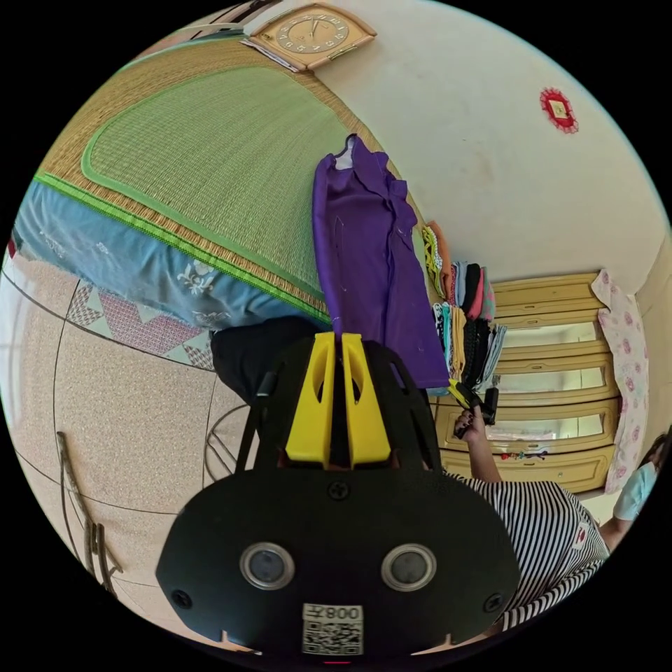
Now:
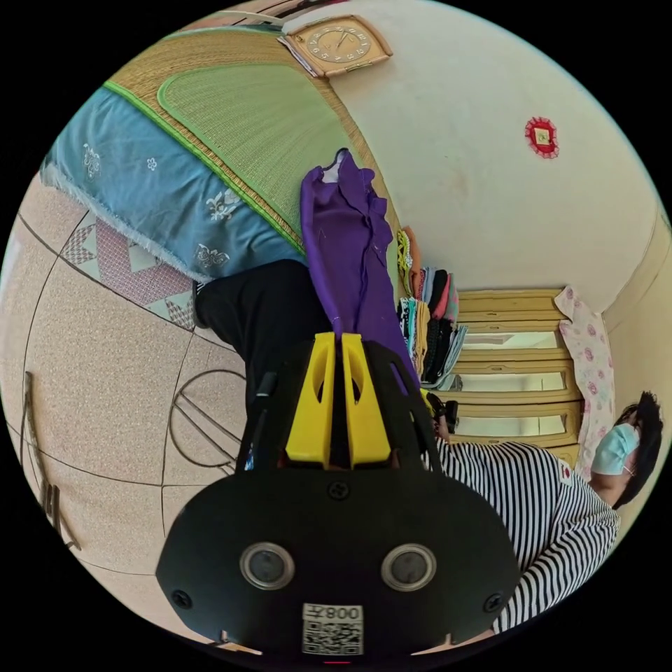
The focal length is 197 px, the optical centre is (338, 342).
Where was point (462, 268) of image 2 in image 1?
[495, 260]
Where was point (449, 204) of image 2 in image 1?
[474, 191]
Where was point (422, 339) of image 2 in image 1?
[459, 351]
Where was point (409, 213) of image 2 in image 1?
[432, 207]
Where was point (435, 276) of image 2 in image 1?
[466, 271]
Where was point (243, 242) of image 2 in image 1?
[239, 308]
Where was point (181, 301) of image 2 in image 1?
[199, 343]
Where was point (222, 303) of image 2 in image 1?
[233, 370]
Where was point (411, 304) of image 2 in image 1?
[445, 310]
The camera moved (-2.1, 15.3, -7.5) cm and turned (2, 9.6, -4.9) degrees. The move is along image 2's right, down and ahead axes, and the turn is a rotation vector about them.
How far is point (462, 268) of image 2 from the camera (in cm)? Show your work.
Same point in image 1: (495, 260)
Lens distortion: too large to triangulate
Depth by eye ~ 164.2 cm
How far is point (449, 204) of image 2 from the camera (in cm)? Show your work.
Same point in image 1: (474, 191)
Lens distortion: too large to triangulate
Depth by eye ~ 110.8 cm
